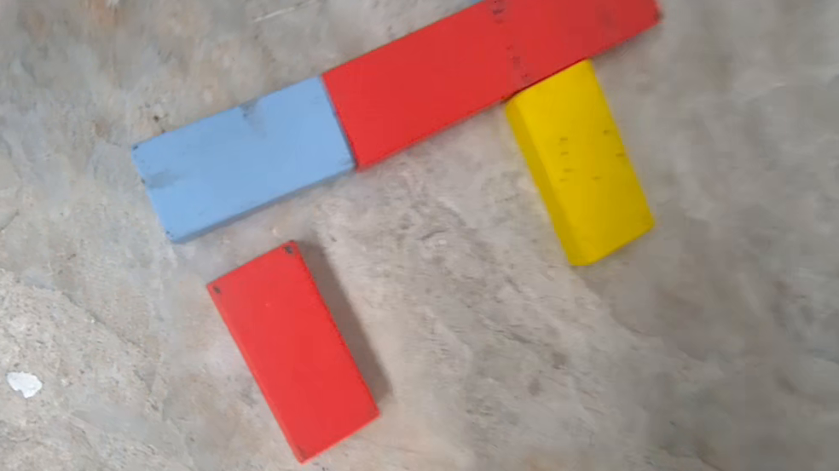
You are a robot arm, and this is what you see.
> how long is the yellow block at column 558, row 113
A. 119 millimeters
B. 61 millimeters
B.
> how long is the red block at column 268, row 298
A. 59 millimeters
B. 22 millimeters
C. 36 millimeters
A.
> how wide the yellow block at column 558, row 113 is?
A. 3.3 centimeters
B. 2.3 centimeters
A.
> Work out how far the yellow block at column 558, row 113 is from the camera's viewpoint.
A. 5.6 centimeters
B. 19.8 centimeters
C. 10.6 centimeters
B.
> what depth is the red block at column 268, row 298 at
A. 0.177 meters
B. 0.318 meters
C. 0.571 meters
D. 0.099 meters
A.
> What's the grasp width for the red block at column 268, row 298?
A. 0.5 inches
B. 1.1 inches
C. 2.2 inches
B.
